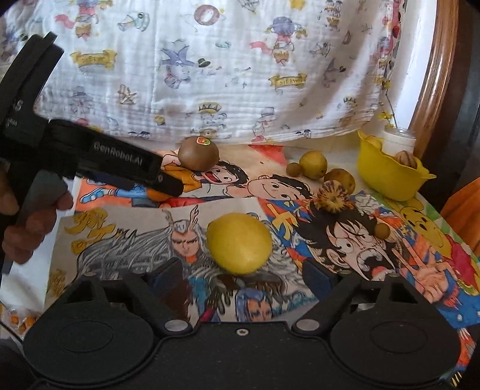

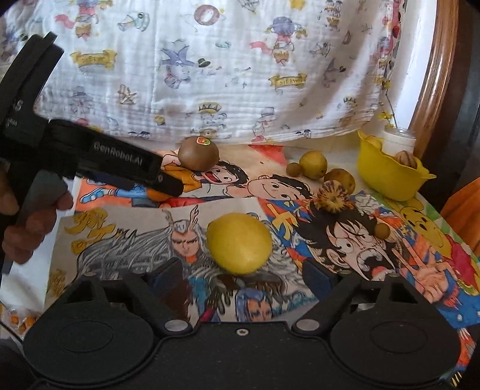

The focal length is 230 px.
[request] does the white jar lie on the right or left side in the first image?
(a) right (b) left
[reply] a
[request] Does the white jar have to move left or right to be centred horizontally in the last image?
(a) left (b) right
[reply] a
